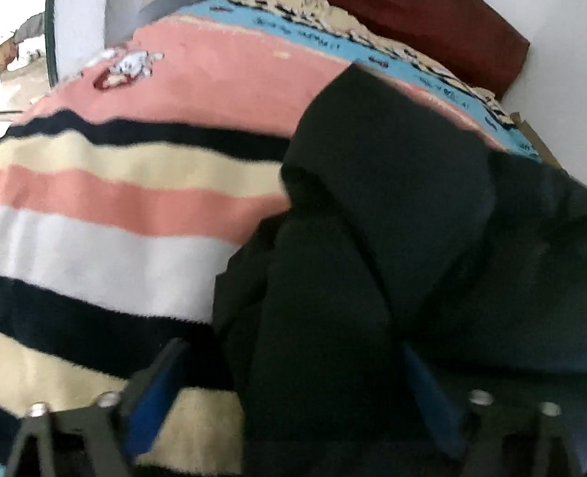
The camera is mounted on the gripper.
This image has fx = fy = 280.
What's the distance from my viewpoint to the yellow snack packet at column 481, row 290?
The camera can't see the yellow snack packet from here.

Locate a striped blanket and estimate the distance from the camera (m).
column 82, row 211, 0.149 m

